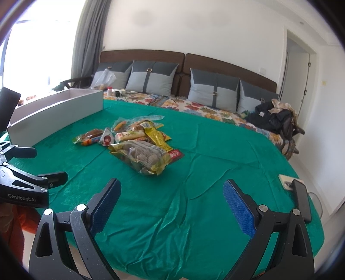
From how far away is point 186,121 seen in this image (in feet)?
2.012

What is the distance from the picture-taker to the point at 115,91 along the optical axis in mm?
1185

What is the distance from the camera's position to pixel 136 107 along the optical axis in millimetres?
675

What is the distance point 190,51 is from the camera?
1343 millimetres

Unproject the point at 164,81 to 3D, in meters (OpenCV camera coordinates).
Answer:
(-0.066, -0.679, 1.356)

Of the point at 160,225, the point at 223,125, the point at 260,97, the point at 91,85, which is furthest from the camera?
the point at 91,85

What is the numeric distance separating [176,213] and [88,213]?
0.174m

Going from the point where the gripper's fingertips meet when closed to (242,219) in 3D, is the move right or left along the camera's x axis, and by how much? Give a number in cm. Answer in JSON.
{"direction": "right", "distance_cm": 4.7}

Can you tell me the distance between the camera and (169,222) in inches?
7.38

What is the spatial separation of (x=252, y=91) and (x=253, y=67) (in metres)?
0.382

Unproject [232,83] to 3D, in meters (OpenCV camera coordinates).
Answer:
(0.694, -0.666, 1.276)

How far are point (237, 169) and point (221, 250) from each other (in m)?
0.241

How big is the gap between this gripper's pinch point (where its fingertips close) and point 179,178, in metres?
0.161

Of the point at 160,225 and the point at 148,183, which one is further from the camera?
the point at 148,183

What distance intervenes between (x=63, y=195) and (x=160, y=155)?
22.0 centimetres

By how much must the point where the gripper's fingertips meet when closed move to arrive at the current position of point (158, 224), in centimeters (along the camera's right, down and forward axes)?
(-2.1, 9.4, 5.3)

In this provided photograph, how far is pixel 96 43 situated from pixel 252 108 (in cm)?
234.4

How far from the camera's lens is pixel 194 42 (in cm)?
128.3

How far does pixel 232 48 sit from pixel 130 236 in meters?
1.882

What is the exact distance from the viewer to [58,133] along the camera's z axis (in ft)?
1.159

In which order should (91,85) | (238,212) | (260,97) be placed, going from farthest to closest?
(91,85), (260,97), (238,212)

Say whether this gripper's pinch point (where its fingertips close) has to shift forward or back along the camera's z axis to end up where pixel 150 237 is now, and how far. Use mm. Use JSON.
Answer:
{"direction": "forward", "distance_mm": 31}

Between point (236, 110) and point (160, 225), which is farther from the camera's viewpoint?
point (236, 110)

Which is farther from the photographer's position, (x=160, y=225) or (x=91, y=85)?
(x=91, y=85)

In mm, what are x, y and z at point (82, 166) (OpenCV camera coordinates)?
(-205, 54, 258)

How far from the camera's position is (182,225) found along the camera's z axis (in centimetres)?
18.5

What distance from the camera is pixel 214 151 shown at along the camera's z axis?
40.6cm
